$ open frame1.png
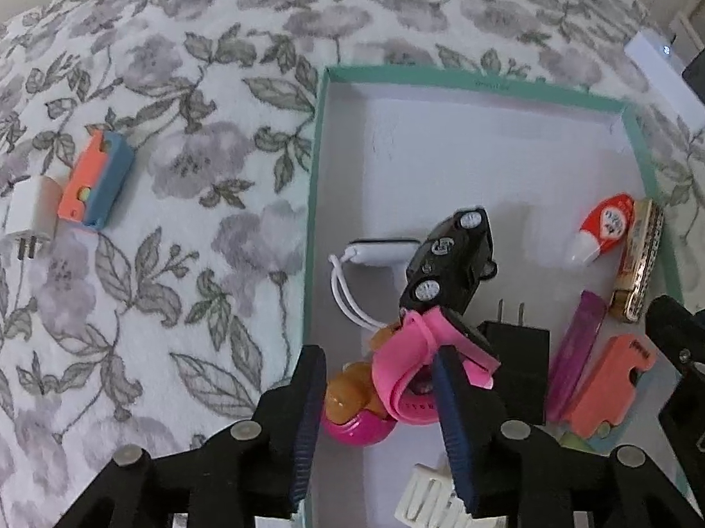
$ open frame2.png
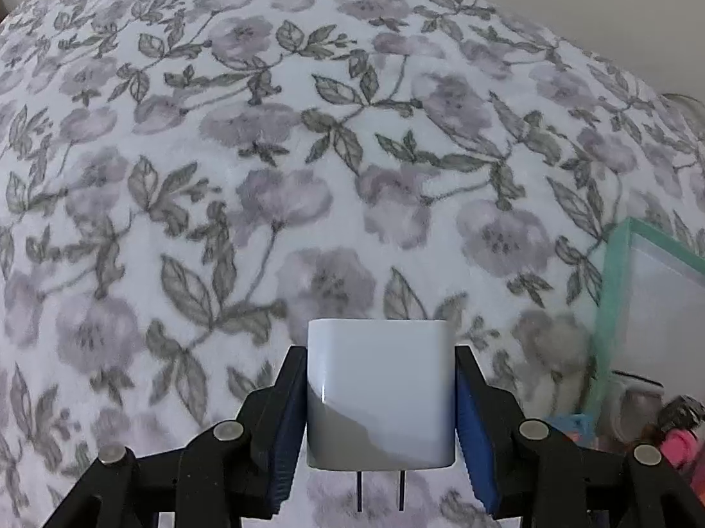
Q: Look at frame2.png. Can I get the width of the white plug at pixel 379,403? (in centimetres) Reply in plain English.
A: About 3.8 centimeters across.
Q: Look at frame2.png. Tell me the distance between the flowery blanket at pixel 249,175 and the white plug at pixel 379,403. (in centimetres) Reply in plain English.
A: 21.7 centimeters
